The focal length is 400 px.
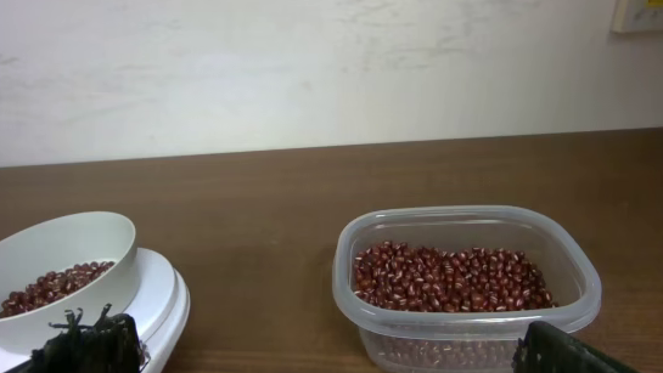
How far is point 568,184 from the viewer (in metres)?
0.47

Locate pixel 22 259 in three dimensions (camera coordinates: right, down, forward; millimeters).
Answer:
(-246, 58, 312)

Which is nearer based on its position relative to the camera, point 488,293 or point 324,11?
point 488,293

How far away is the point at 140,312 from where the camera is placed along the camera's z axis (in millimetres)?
290

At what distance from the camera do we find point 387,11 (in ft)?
1.75

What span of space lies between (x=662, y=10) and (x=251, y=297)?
1.975ft

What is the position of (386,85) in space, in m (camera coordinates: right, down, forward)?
(0.080, -0.148, 0.580)

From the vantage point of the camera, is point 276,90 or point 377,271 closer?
point 377,271

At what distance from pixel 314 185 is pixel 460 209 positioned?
9.67 inches

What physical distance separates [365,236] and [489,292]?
9.7 cm

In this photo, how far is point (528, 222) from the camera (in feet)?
0.96

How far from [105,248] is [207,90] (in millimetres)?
331

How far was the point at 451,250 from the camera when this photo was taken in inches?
12.36

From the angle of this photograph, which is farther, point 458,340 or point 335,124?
point 335,124

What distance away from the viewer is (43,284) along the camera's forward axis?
0.31 metres

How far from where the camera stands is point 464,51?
0.55 meters

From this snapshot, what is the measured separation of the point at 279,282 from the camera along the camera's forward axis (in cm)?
36.3
